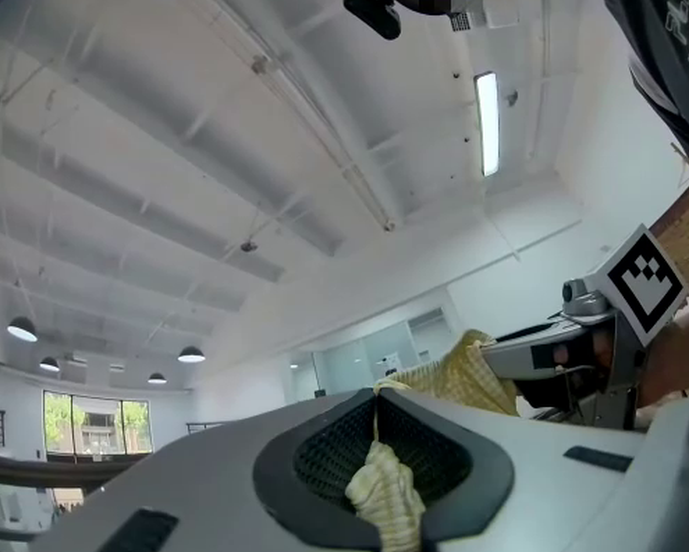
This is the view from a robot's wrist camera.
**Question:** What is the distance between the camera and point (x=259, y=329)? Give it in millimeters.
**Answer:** Point (x=259, y=329) sits about 4408 mm away.

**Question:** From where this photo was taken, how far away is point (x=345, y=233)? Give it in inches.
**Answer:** Point (x=345, y=233) sits about 152.7 in away.

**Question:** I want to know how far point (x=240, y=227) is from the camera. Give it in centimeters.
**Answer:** It's roughly 305.3 cm from the lens.

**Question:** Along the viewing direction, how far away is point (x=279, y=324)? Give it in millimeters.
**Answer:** Close to 4207 mm.

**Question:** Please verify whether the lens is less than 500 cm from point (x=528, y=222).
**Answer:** yes

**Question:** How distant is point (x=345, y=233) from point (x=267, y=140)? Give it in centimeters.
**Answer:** Best guess: 211.2 cm.

